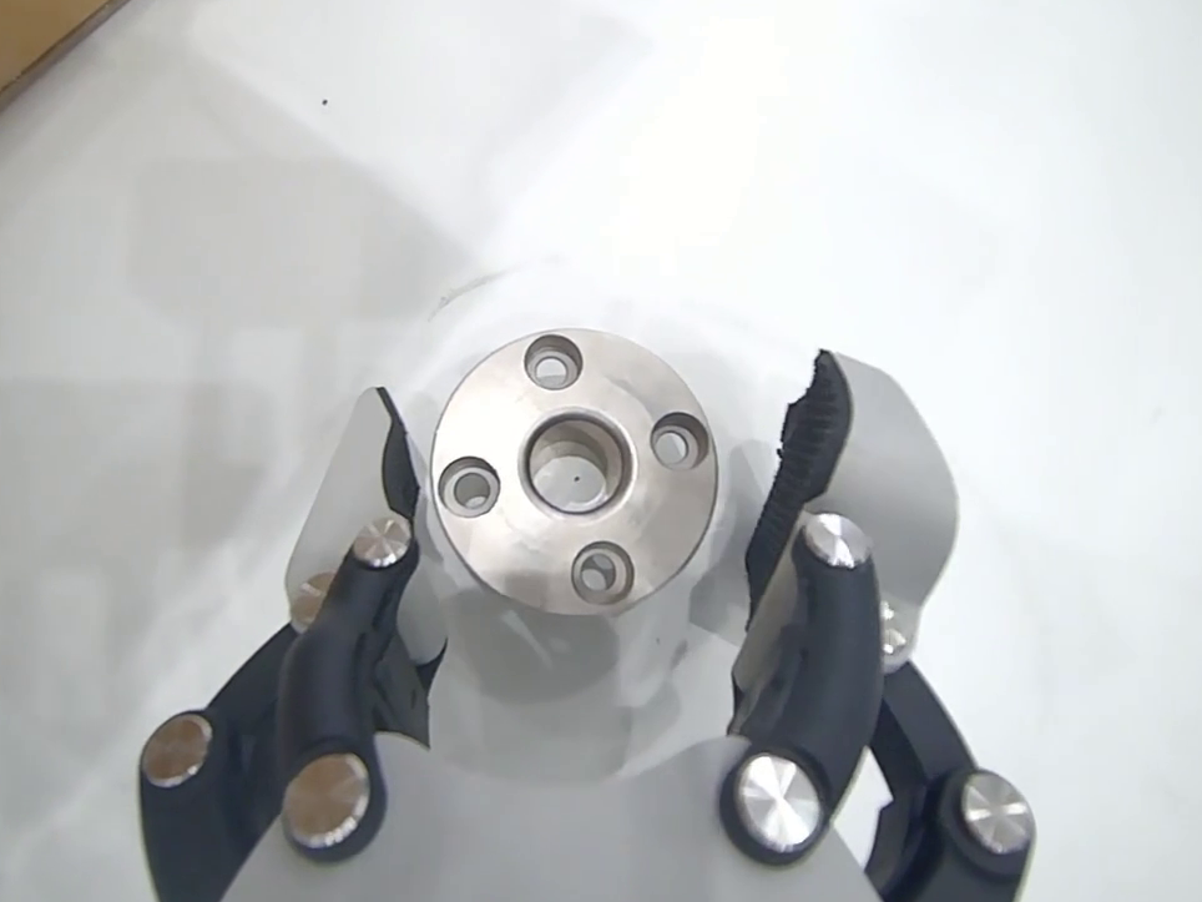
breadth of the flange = 0.051 meters.
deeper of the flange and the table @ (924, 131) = The table.
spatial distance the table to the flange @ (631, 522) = 0.164 meters.
